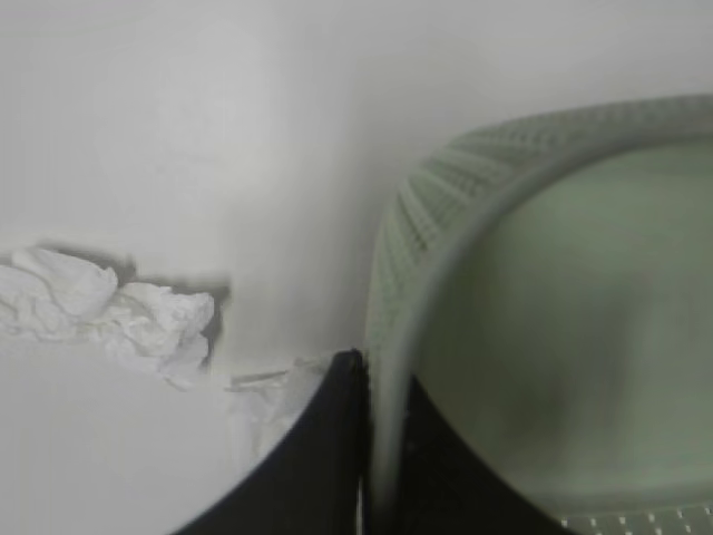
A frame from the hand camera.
**Question:** Depth of point (224, 408) from the viewer (cm)? Leave out the unit.
**Answer:** 25.5

**Question:** How far off is point (515, 265) from whoever took this picture (cm)? Leave out the unit.
**Answer:** 15.6

**Question:** I'd like to know the distance between point (389, 418) and point (515, 265). I need it in cm. Leave out the unit.
**Answer:** 8.1

**Question:** Which one is less deep in the scene, point (627, 200) or point (389, 418)?
**Answer:** point (389, 418)

**Question:** distance point (175, 173) and point (290, 234)
I need it in cm. Leave out the unit.
**Answer:** 5.4

**Question:** From this vantage point, how far off is point (49, 90) (cm)? Leave out the unit.
**Answer:** 21.8

**Question:** What's the depth of point (175, 173) in this frame (cm)? Leave out the unit.
**Answer:** 23.0

